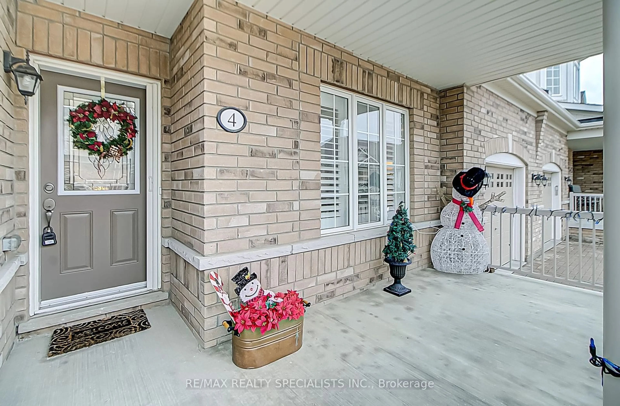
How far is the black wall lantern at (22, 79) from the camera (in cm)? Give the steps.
Edge pixels: (5, 50), (30, 96)
Real size ≈ 35.8 cm
Apparent size = √((30 - 5)² + (96 - 50)²) = 52 px
Focal length ≈ 300 px
Distance from the camera = focal length · real size / apparent size = 300 · 35.8 / 52 = 206.5 cm
